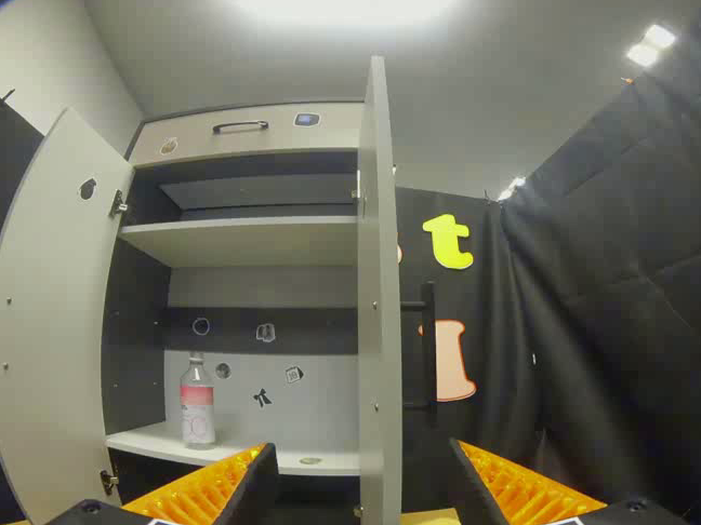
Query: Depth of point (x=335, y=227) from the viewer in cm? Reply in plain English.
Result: 65.2 centimetres or so.
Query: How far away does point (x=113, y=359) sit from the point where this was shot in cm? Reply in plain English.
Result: It's 61.3 centimetres away.
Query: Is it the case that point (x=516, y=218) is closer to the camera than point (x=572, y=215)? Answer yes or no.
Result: no
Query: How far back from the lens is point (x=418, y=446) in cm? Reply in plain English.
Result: About 99.2 centimetres.
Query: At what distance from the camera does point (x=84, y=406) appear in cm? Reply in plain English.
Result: The depth is 48.9 centimetres.
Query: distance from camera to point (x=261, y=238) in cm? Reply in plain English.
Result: I'd say 69.9 centimetres.
